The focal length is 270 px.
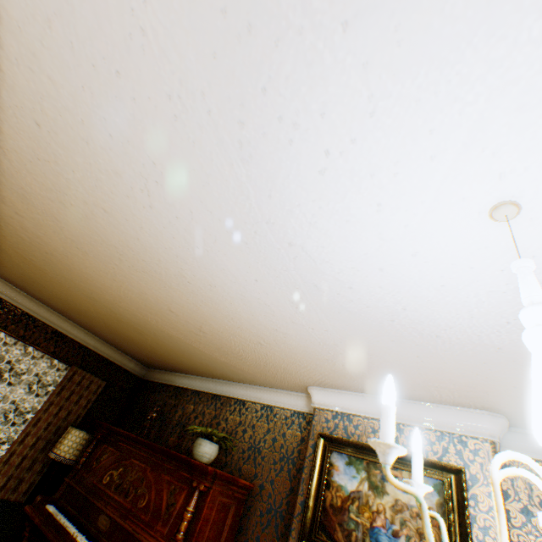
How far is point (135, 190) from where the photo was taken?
5.71 ft

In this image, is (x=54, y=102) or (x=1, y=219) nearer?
(x=54, y=102)

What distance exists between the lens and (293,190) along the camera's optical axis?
137 centimetres

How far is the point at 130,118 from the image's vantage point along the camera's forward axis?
1.35 meters

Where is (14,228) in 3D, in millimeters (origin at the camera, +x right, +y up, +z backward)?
(-2576, 430, -2725)

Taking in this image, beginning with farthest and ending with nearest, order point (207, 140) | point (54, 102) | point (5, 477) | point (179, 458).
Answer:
point (5, 477) → point (179, 458) → point (54, 102) → point (207, 140)

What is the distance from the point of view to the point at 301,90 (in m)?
1.02

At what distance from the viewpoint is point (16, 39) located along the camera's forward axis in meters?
1.22

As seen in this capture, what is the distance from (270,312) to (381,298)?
964 mm

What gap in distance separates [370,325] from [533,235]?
1.13 metres

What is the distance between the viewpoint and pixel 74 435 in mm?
4336

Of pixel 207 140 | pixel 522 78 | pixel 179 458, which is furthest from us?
pixel 179 458

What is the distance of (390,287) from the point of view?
168 cm

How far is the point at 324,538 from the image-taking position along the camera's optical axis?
253cm

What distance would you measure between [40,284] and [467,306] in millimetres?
5029

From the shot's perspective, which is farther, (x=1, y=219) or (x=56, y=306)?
(x=56, y=306)

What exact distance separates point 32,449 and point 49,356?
1409 mm

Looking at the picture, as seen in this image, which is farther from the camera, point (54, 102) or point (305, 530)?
point (305, 530)

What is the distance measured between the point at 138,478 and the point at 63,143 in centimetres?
385

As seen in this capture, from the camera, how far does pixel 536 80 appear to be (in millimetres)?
811

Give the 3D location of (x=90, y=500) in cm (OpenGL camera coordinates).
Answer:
(-232, -294, -348)

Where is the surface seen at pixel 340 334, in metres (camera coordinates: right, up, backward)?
(0.59, -0.53, -2.29)

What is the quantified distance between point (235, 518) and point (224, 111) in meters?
4.08
